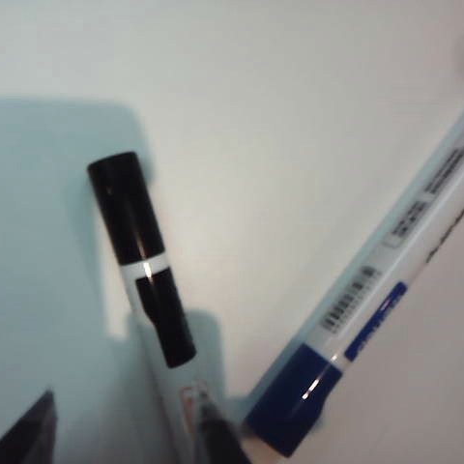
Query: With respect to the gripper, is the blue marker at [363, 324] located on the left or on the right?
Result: Hmm, right.
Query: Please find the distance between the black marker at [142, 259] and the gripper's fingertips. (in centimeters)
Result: About 4.3 centimeters.
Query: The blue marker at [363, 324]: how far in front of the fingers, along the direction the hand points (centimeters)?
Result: Looks like 3.9 centimeters.
